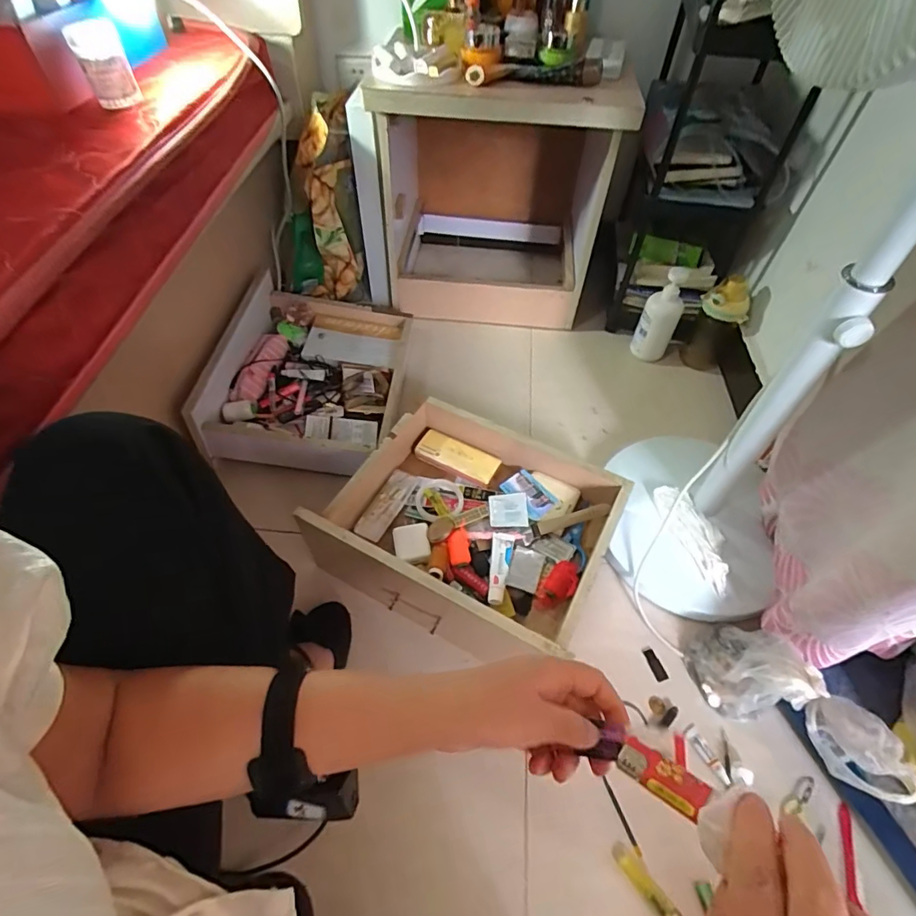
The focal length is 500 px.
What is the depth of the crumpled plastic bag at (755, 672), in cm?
66.3
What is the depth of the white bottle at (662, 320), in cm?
104.4
